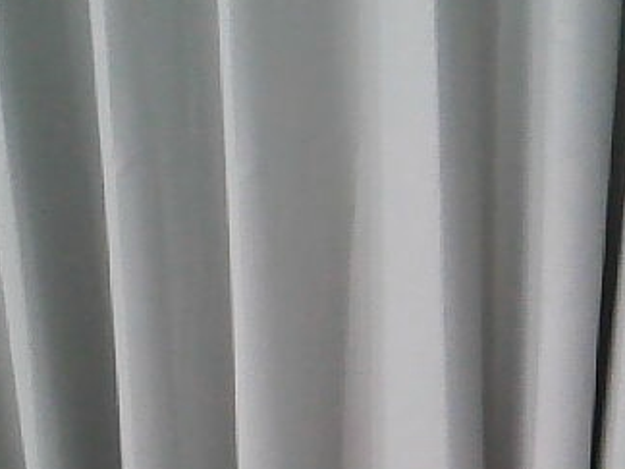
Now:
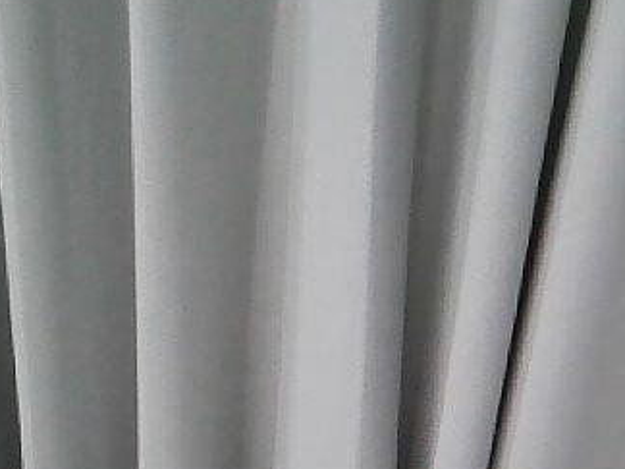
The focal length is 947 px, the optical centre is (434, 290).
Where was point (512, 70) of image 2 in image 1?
[561, 249]
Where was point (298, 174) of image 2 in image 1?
[379, 359]
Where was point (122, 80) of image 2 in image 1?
[223, 292]
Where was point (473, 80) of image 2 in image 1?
[528, 261]
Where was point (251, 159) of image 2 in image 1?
[337, 350]
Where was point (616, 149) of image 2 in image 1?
out of view
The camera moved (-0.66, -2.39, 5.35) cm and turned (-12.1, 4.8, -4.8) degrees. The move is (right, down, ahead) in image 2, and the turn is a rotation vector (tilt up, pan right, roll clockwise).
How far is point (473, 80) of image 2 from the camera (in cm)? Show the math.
Same point in image 1: (528, 261)
Lens distortion: small
With the camera's turn undone = (528, 261) rotated by (12.1, -4.8, 4.8) degrees = (460, 62)
Shift in y = 62 - 80 = -18 px
Pixels from centre = 62 - 290 = -228 px
Depth = (focal length × move down - pixels from centre × move ahead) / shift = (947 × (-2.39) - (-228) × 5.35) / (-18) = (-2263.33 - (-1219.8)) / (-18) = -1043.53 / (-18) = 58.0 cm
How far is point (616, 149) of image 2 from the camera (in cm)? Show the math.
Same point in image 1: out of view, so can't triangulate
Depth ≈ 55.3 cm
